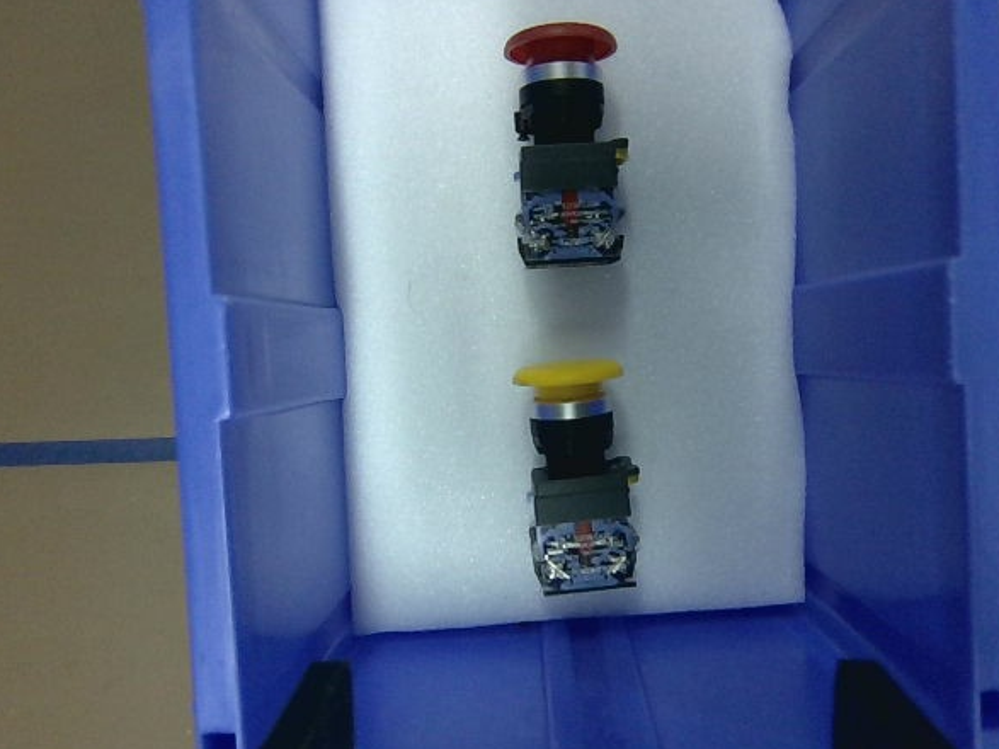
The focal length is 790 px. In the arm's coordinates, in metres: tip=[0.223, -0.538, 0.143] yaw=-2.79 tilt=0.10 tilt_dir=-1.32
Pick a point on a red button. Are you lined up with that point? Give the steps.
Red button: pixel (567, 143)
Where the gripper would land: (575, 557)
Offset right in the picture ≈ 0.000 m
Offset up in the picture ≈ 0.140 m
Picture right, in the arm's axes = (cos(yaw), sin(yaw)) = (cos(-2.79), sin(-2.79)) = (-0.939, -0.344)
Picture up, in the arm's axes = (-sin(yaw), cos(yaw)) = (0.344, -0.939)
Move = offset right × picture right + offset up × picture up = 0.000 × (-0.939, -0.344) + 0.140 × (0.344, -0.939) = (0.048, -0.131) m
New position = tip + move = (0.223, -0.538) + (0.048, -0.131) = (0.271, -0.669) m
Length of the move = √(0.048² + (-0.131)²) = 0.140 m
Lined up (within 0.02 m)? 0.140 ≥ 0.02, so no
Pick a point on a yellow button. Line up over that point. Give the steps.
Yellow button: pixel (574, 475)
Where the gripper would land: (575, 557)
Offset right in the picture ≈ 0.001 m
Offset up in the picture ≈ 0.028 m
Picture right, in the arm's axes = (cos(yaw), sin(yaw)) = (cos(-2.79), sin(-2.79)) = (-0.939, -0.344)
Picture up, in the arm's axes = (-sin(yaw), cos(yaw)) = (0.344, -0.939)
Move = offset right × picture right + offset up × picture up = 0.001 × (-0.939, -0.344) + 0.028 × (0.344, -0.939) = (0.009, -0.027) m
New position = tip + move = (0.223, -0.538) + (0.009, -0.027) = (0.232, -0.565) m
Length of the move = √(0.009² + (-0.027)²) = 0.028 m
Already lined up (within 0.02 m)? 0.028 ≥ 0.02, so no
